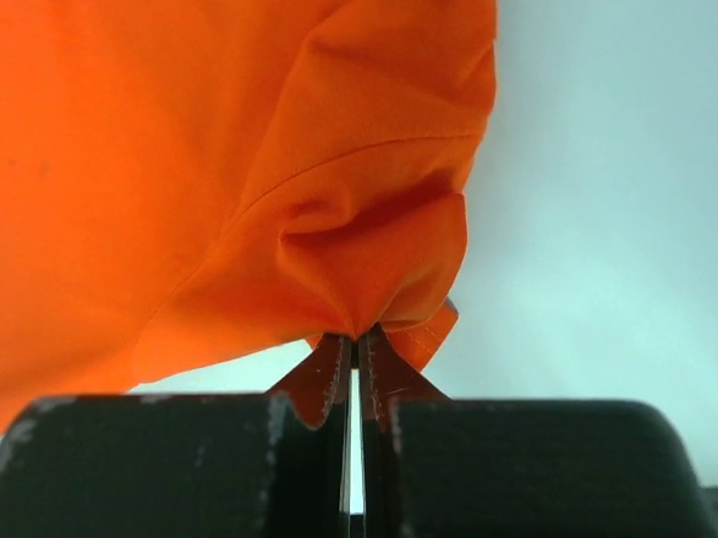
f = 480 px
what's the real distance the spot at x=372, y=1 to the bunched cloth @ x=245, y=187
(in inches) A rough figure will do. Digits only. 3
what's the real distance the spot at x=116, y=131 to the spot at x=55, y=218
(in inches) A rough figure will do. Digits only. 2
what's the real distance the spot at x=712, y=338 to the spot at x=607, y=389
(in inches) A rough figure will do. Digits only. 2
